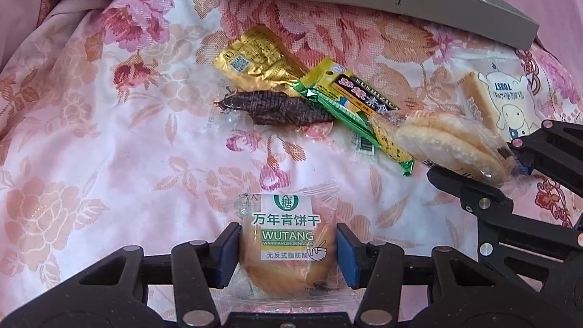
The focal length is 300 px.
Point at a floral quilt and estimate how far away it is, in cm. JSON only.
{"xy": [81, 162], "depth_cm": 18.0}
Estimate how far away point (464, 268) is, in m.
0.08
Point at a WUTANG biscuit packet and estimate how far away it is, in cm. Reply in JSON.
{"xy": [288, 243], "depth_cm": 13.0}
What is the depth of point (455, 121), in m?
0.14
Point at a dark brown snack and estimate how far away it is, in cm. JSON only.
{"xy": [280, 111], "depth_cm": 21.4}
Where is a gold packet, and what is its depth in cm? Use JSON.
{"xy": [256, 56], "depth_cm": 24.0}
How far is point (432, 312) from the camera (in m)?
0.06
